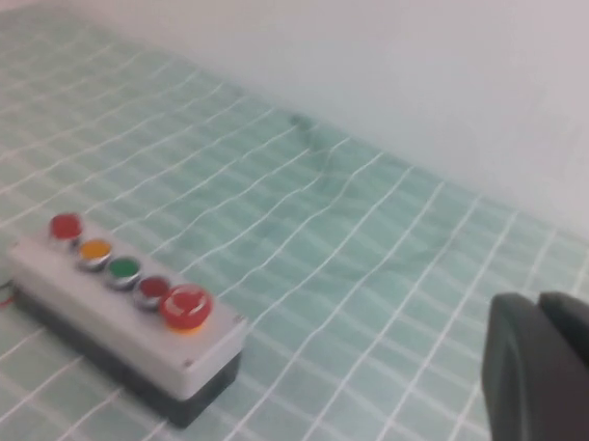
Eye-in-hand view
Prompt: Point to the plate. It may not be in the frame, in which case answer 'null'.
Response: null

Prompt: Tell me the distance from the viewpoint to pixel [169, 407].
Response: 471 millimeters

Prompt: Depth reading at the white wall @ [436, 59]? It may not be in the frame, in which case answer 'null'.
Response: 749 millimeters

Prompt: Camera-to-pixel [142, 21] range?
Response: 1021 millimeters

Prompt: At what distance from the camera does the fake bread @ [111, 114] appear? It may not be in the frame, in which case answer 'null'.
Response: null

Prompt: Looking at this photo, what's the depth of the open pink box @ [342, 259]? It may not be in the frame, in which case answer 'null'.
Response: null

